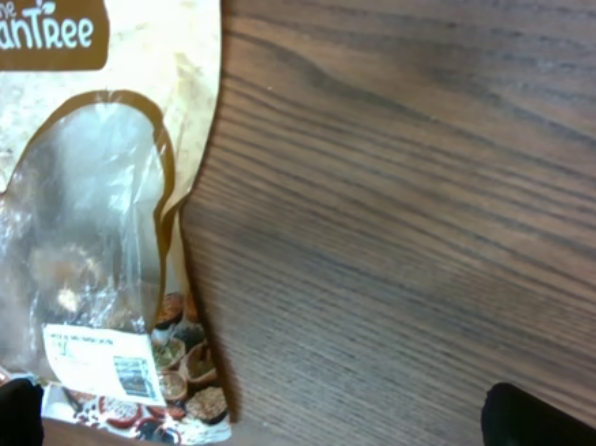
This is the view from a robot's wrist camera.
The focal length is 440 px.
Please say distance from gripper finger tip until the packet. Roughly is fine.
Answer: 15 centimetres away.
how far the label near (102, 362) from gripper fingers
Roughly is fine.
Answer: 11 centimetres, roughly.
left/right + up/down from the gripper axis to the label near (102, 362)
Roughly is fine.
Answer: Shift 7 centimetres to the left and 5 centimetres down.
